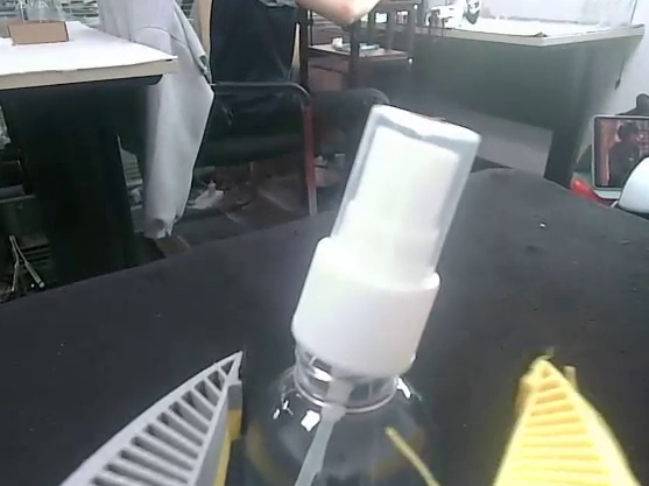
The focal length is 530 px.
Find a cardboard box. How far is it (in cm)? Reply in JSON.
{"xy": [22, 30], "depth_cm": 109.4}
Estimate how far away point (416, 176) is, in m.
0.089
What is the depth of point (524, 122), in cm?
178.7
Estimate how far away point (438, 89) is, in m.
1.861
